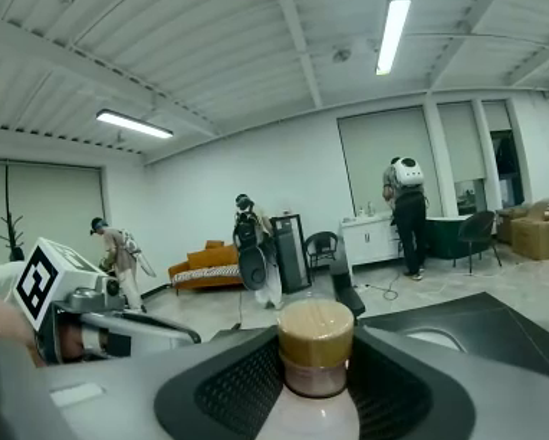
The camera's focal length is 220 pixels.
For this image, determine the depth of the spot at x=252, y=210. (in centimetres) Looks like 246.2 cm.
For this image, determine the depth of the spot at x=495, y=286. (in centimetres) Looks like 137.4 cm.
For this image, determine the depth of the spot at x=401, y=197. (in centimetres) Looks like 235.0 cm.
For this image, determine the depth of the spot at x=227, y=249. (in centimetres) Looks like 386.1 cm.
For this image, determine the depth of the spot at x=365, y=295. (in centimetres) Looks like 218.9 cm.
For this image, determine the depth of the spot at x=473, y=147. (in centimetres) Looks like 270.4 cm.
